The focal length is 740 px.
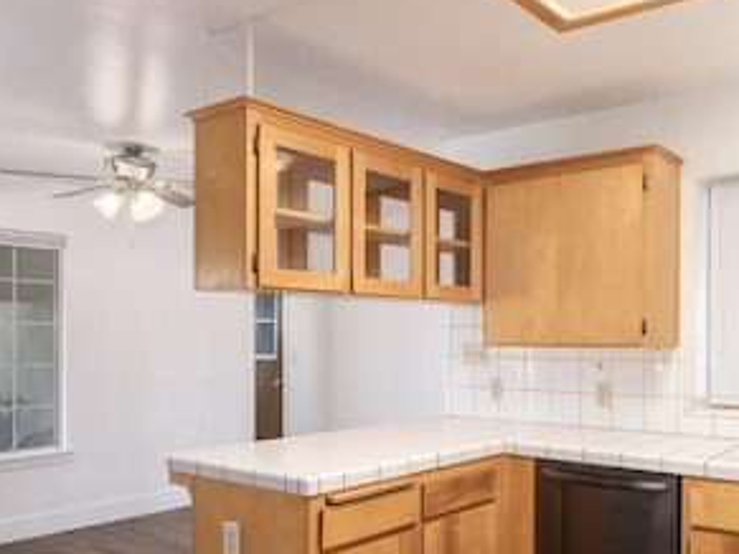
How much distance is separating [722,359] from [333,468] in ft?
5.91

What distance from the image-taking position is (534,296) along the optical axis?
10.6 feet

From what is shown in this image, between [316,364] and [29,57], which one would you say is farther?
[316,364]

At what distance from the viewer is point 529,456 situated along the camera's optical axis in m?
2.85

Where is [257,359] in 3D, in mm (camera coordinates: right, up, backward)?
(-964, -766, -6872)

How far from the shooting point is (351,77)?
3130 millimetres

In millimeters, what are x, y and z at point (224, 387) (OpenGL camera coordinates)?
(-1115, -902, -6099)

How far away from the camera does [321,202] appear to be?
9.21 feet

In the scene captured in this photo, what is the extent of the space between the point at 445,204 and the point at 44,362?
333 cm

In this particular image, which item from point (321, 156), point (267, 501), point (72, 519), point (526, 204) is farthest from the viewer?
point (72, 519)

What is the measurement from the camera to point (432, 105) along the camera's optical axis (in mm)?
3428

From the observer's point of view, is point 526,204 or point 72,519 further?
point 72,519

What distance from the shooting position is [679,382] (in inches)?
120

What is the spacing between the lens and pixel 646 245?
2898 mm

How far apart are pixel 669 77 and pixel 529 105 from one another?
67 centimetres

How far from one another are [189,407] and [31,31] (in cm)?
359

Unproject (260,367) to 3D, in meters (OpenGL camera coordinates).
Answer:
(-0.94, -0.84, -6.87)

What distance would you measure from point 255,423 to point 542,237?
4005mm

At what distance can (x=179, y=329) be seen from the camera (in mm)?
5890

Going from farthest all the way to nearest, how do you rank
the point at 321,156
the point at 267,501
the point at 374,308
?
1. the point at 374,308
2. the point at 321,156
3. the point at 267,501

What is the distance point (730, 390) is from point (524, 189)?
1271 millimetres

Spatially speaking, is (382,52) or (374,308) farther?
(374,308)

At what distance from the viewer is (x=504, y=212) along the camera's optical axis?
11.1 feet
